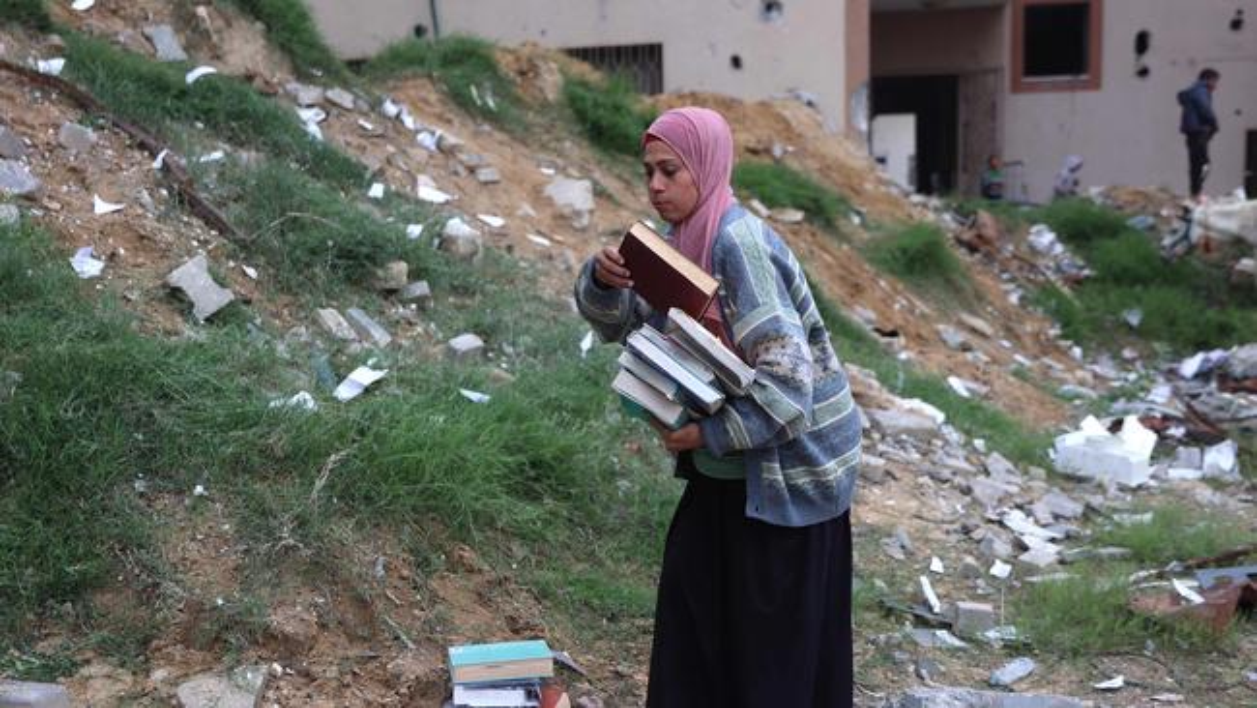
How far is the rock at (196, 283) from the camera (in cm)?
493.8
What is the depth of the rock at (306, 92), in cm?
785.5
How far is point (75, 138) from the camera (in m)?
5.762
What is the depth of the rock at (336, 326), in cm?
534.0
